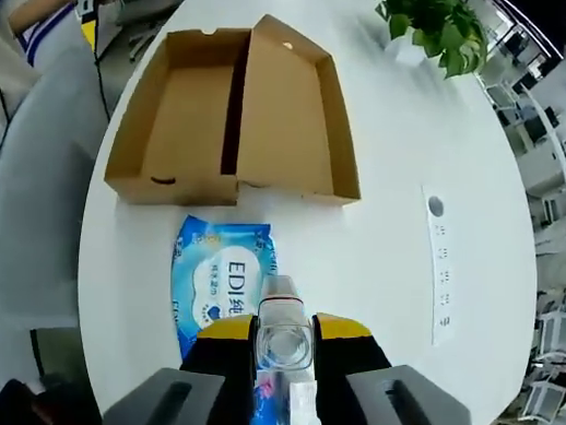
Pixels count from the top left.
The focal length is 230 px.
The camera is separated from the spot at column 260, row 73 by 27.6cm.
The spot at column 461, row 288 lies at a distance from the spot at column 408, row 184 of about 23.0cm.
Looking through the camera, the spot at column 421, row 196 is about 35.5cm away.
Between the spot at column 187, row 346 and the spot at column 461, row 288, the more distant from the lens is the spot at column 461, row 288.
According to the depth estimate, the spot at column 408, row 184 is 35.7cm from the camera.
